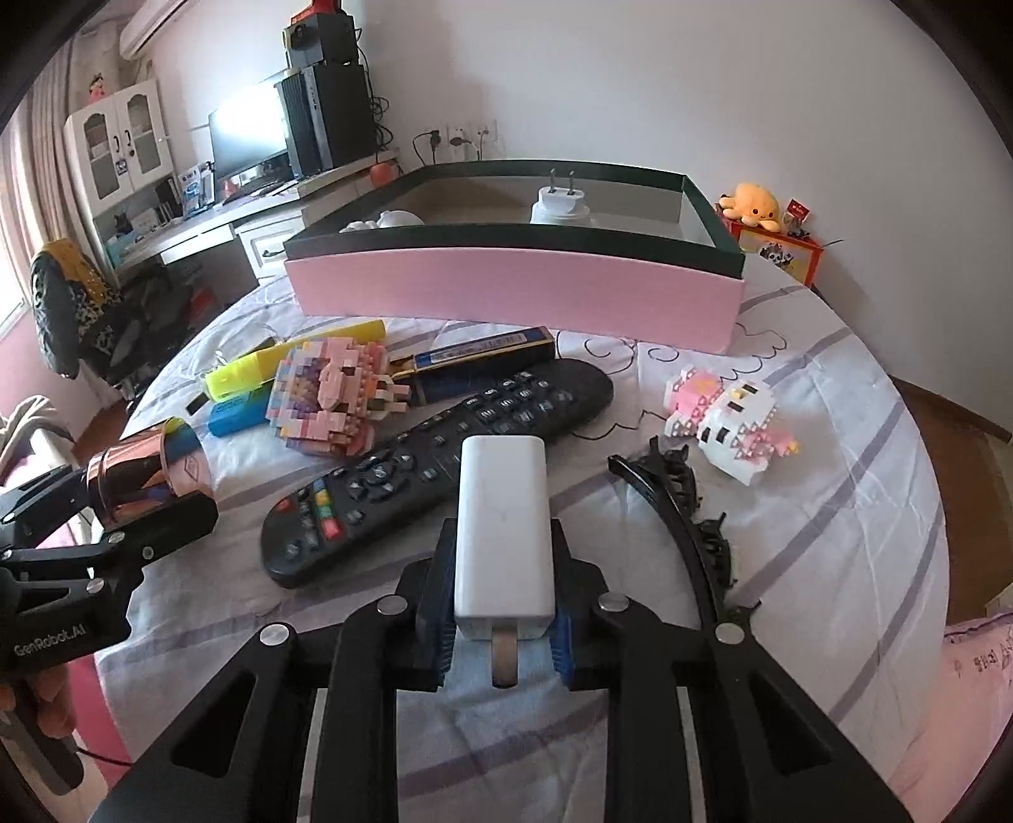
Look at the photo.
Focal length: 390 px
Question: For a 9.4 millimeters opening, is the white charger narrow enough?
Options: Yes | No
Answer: No

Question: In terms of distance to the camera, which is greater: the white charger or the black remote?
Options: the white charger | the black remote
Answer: the black remote

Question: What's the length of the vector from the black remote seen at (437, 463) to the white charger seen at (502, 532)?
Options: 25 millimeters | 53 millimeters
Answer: 53 millimeters

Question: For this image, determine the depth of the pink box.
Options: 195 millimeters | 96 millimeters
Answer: 195 millimeters

